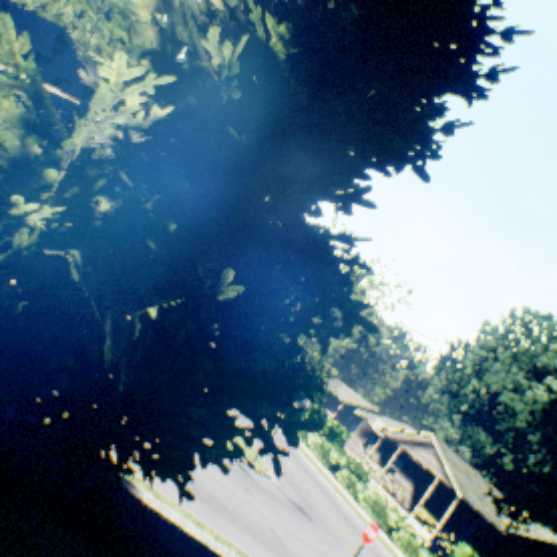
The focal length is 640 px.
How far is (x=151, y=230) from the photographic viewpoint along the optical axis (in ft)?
26.1

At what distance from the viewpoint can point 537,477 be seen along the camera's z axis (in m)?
35.7

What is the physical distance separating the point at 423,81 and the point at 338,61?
1.34 meters

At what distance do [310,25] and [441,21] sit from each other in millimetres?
1682

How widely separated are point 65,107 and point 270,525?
19.2 meters

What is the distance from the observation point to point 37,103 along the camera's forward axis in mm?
7097

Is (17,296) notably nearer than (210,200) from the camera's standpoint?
Yes

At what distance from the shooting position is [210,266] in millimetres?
6935

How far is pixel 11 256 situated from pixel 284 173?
416 cm

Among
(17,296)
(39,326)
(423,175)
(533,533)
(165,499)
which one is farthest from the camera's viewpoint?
(533,533)

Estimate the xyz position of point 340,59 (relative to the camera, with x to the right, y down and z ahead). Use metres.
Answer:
(0.89, -3.18, 8.88)

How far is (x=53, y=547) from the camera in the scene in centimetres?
942

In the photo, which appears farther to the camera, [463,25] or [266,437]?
[266,437]

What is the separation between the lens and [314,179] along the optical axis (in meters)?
8.82

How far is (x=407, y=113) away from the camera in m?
7.83

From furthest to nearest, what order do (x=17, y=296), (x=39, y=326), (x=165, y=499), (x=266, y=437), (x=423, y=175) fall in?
(x=165, y=499) > (x=266, y=437) > (x=423, y=175) > (x=39, y=326) > (x=17, y=296)

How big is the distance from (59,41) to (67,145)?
108ft

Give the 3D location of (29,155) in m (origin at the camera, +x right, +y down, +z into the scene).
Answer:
(-2.96, -1.48, 7.37)

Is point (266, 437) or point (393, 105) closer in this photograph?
point (393, 105)

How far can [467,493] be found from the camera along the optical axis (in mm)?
48504

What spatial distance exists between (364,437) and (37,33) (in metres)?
48.2

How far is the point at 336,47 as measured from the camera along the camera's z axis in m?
8.62

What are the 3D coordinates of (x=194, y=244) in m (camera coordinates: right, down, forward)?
(-0.97, -0.43, 7.27)
